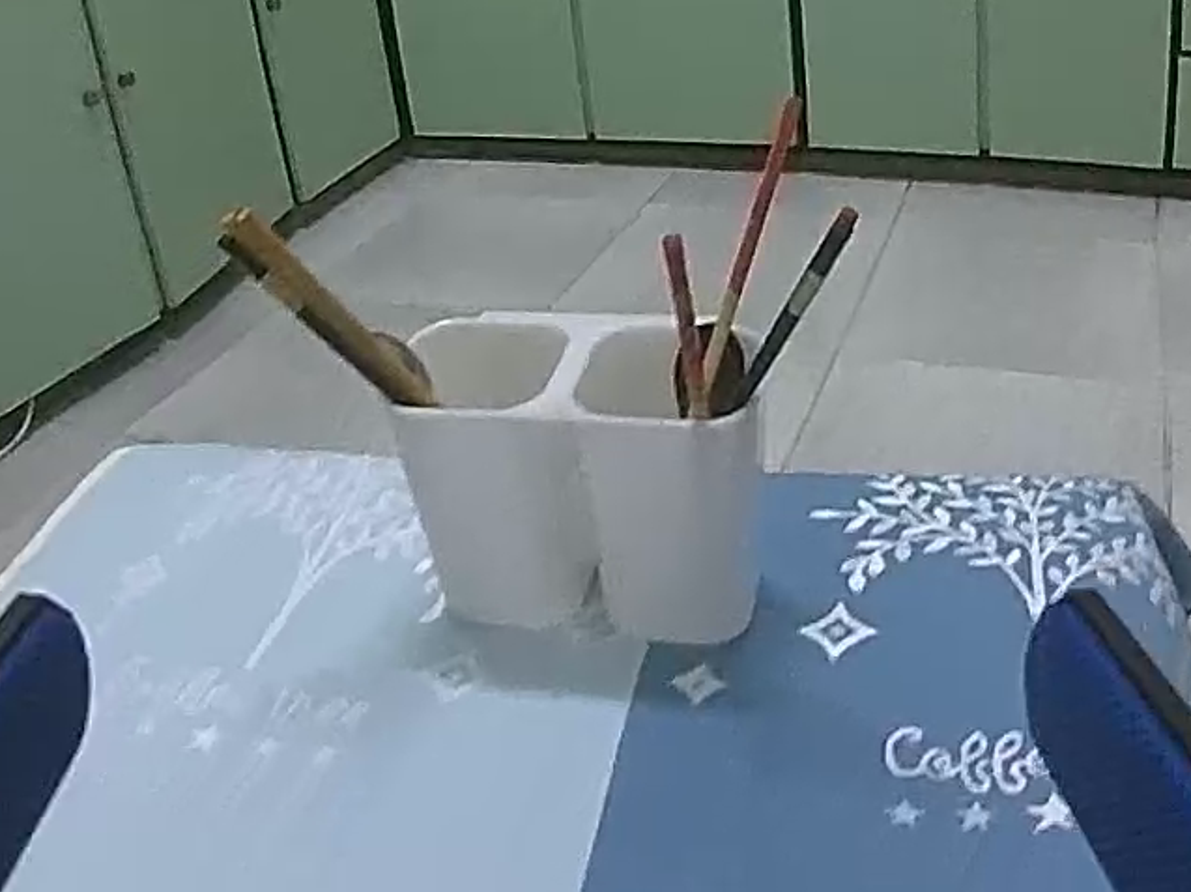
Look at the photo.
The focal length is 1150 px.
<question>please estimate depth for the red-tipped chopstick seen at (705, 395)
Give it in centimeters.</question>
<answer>44.9 centimeters</answer>
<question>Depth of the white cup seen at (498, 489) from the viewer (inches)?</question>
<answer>17.9 inches</answer>
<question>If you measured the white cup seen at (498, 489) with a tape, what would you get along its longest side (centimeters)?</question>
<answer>13.6 centimeters</answer>
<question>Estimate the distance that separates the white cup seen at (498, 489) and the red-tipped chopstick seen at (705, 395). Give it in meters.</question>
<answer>0.091 meters</answer>
